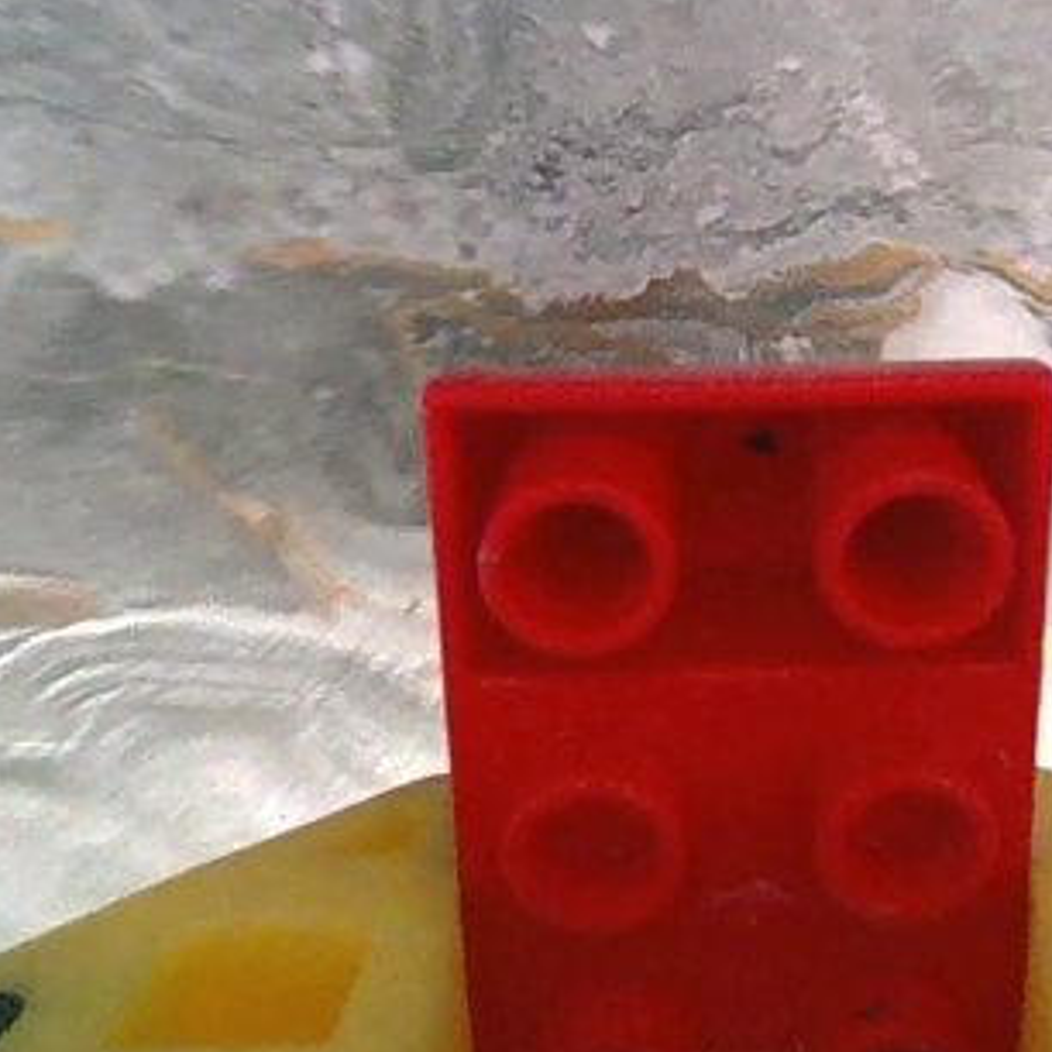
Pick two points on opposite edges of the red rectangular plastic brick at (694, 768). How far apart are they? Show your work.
True size ≈ 3.1 cm
Edge pixels: (455, 768), (1033, 768)
Size in the image = 1033 - 455 = 578 px
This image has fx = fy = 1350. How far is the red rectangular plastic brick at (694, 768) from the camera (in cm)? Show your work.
Distance = focal length * true size / size in the image = 1350 * 3.1 / 578 = 7.2 cm
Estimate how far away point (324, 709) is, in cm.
13.2
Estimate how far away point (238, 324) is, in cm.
12.4
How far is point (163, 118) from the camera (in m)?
0.12
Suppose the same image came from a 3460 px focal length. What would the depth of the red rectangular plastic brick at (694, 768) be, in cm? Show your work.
Distance = focal length * true size / size in the image = 3460 * 3.1 / 578 = 18.6 cm
